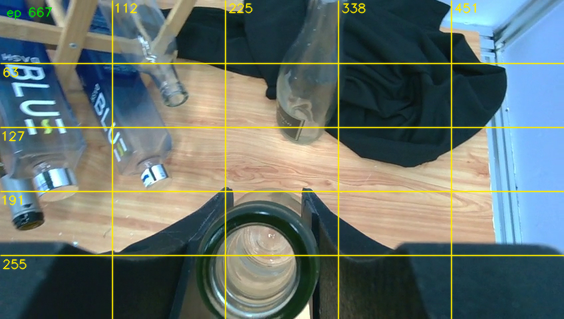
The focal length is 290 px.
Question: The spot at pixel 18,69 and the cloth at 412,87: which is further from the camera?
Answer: The cloth at 412,87.

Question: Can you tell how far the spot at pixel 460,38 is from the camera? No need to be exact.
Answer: Somewhere near 47 cm.

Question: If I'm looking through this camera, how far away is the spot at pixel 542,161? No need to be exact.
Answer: 46 cm or so.

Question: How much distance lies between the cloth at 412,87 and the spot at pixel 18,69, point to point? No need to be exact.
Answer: The distance is about 50 cm.

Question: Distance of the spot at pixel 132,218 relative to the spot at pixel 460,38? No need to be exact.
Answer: Estimated: 59 cm.

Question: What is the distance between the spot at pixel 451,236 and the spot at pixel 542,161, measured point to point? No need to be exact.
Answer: I get 20 cm.

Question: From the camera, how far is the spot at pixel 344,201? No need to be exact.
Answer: Roughly 44 cm from the viewpoint.

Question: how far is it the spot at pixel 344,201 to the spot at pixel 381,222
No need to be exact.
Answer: Roughly 6 cm.

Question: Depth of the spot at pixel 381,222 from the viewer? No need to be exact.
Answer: Around 43 cm.

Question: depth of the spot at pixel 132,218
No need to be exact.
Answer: It's about 42 cm away.

